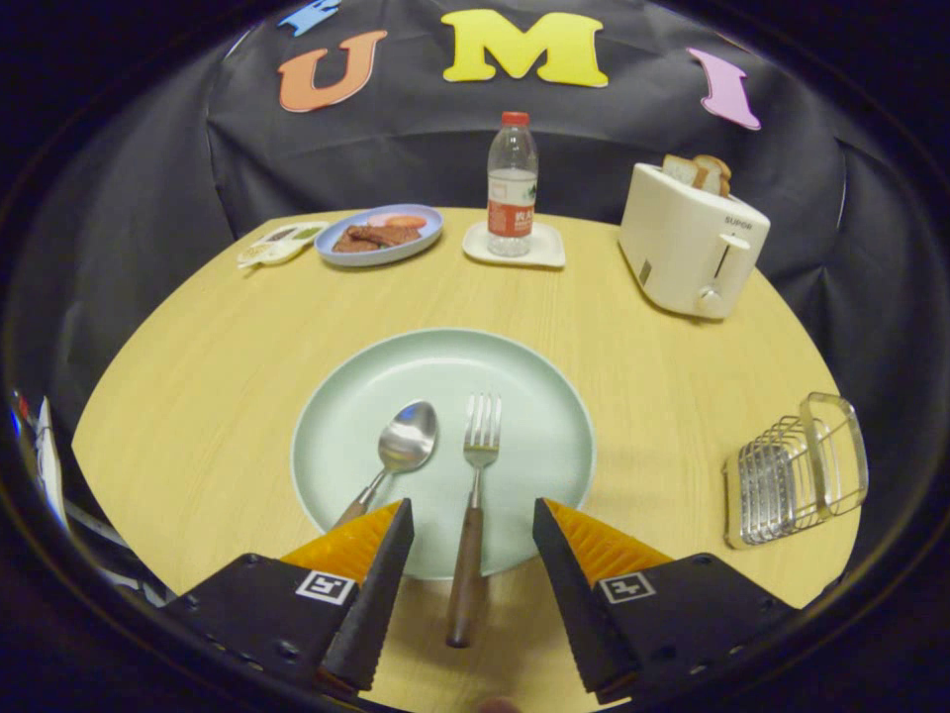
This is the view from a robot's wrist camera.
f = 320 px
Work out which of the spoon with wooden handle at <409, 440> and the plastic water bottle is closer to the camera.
the spoon with wooden handle
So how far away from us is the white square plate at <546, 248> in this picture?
424 mm
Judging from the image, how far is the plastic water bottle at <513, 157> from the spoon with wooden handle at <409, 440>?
346 mm
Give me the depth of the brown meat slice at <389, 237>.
412 mm
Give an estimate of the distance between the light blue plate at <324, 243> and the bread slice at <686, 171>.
528 mm
